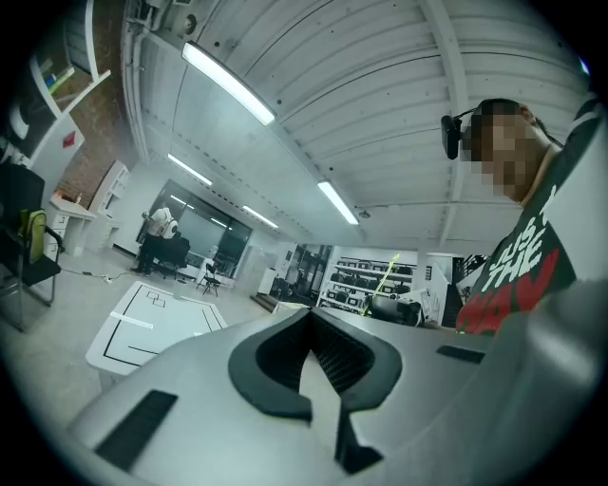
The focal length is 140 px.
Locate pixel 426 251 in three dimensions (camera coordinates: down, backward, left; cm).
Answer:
(22.6, -277.7, -281.5)

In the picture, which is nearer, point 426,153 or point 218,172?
point 426,153

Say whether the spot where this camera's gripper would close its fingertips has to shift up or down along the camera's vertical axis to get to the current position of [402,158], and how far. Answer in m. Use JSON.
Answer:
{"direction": "up", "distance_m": 1.109}

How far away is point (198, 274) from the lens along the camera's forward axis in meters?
3.901

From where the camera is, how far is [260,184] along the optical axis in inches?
122.55

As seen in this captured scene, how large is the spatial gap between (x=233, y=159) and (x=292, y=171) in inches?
50.42

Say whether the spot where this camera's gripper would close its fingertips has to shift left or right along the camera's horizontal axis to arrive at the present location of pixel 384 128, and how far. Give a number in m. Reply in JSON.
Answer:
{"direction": "right", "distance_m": 0.863}

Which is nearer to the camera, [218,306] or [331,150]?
[331,150]

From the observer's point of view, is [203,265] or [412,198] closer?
[412,198]

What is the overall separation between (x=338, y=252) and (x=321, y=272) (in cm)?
116.2

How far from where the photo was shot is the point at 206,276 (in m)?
3.506

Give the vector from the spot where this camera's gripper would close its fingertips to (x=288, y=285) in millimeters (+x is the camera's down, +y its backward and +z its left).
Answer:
(1769, -5668, 724)

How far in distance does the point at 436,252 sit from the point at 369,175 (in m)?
2.513

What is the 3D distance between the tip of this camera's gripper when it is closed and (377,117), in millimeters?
1873

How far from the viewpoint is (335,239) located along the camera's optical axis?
4929 mm

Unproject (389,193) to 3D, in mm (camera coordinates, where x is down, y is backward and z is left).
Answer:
(-797, -2101, -1388)

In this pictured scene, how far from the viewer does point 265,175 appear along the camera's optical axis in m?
2.722

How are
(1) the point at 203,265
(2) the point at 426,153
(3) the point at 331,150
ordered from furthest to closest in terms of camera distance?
(1) the point at 203,265 > (3) the point at 331,150 > (2) the point at 426,153

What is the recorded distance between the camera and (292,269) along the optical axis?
5725 millimetres

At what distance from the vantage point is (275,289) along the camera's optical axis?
5.763 m

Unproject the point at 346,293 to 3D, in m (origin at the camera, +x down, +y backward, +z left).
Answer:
(1.264, -3.270, -0.978)

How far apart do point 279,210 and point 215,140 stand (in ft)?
8.009

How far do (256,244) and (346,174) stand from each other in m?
4.370

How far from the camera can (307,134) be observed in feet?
5.331

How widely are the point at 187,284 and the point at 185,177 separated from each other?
11.174ft

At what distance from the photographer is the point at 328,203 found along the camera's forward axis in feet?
9.986

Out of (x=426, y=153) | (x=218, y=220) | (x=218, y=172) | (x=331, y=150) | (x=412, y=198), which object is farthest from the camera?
(x=218, y=220)
